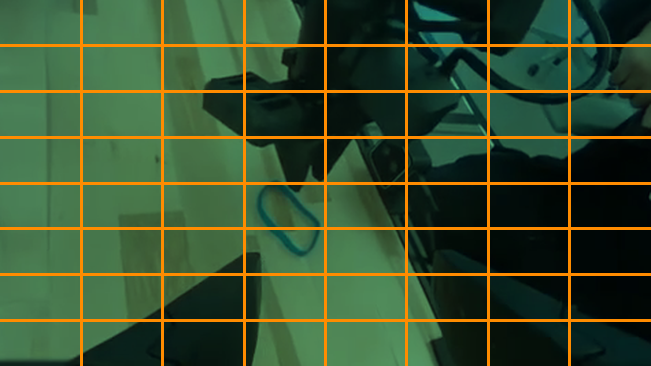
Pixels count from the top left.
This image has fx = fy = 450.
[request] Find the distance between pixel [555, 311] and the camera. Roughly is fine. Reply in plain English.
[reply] Along the camera's viewing axis, pixel [555, 311] is 7 centimetres out.
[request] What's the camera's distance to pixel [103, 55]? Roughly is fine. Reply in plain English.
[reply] From the lens, pixel [103, 55] is about 40 centimetres away.
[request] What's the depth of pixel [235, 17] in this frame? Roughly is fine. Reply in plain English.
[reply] From the viewpoint of this photo, pixel [235, 17] is 51 centimetres away.
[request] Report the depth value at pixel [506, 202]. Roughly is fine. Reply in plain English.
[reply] The z-distance from the camera to pixel [506, 202] is 81 centimetres.
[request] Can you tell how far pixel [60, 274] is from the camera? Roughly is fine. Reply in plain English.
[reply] Pixel [60, 274] has a depth from the camera of 27 centimetres.
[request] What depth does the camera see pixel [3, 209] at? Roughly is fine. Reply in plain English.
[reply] In this image, the depth of pixel [3, 209] is roughly 28 centimetres.
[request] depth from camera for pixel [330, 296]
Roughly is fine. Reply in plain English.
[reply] The distance from the camera to pixel [330, 296] comes out to 34 centimetres.
